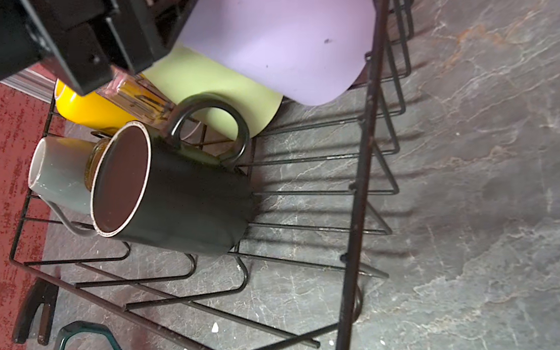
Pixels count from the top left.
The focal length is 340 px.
What's the distance to the spot at pixel [362, 9] from the camera position, in inches? Reply in plain English.
8 inches.
Distance of the spot at pixel [247, 304] from the lens, in inches? Reply in plain English.
12 inches or so.
Between the spot at pixel [337, 49] and the spot at pixel [497, 105], what's the distance, in inches? Reply in plain English.
Close to 4 inches.
Measure the straight-line distance from the spot at pixel [51, 180] to the spot at pixel [312, 149]. Answer in inches. Reply in plain English.
10 inches or so.
